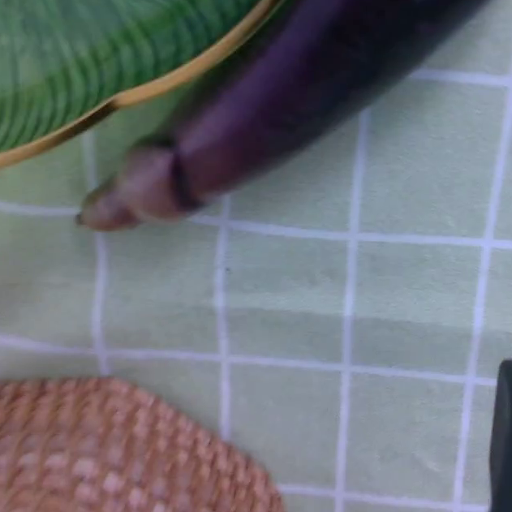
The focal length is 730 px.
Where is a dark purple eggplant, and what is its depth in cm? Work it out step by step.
Location: (327, 49)
Endpoints: (271, 24), (351, 114)
Apparent size = √((351 - 271)² + (114 - 24)²) = 120 px
Physical size ≈ 2.9 cm
Depth = focal length · physical size / apparent size = 730 · 2.9 / 120 = 17.6 cm
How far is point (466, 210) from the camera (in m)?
0.221
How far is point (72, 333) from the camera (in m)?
0.245
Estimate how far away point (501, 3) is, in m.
0.202
